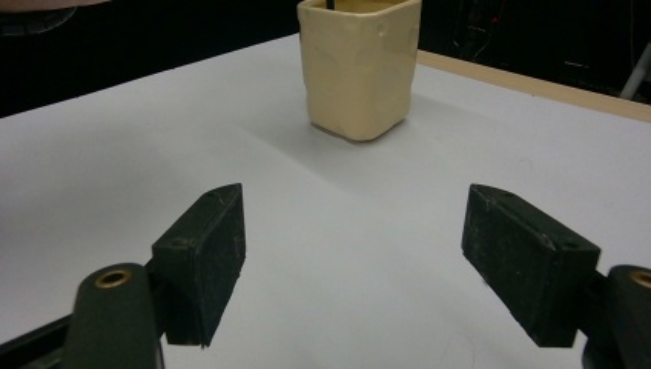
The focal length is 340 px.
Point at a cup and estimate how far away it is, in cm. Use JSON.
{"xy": [360, 36], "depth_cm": 23.8}
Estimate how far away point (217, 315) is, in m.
0.074
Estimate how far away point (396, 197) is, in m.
0.244
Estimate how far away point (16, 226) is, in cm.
24.2
